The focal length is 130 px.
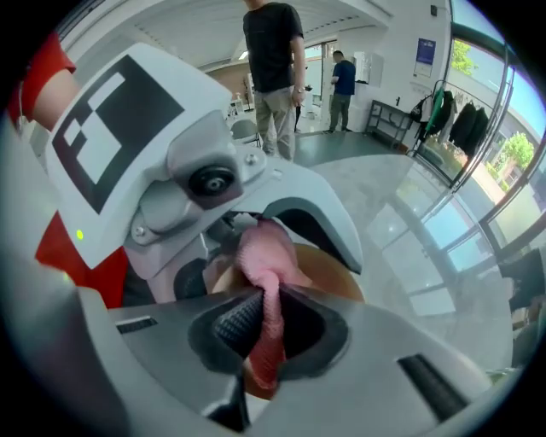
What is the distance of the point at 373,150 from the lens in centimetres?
170.6

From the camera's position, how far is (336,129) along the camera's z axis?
2.357m

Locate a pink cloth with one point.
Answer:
(265, 256)

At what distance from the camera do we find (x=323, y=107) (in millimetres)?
2556

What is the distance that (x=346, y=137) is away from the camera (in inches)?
80.91

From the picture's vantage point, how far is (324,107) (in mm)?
2533

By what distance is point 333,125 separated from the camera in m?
2.318

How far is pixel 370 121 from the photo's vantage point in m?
1.941

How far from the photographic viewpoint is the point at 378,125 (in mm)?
1862
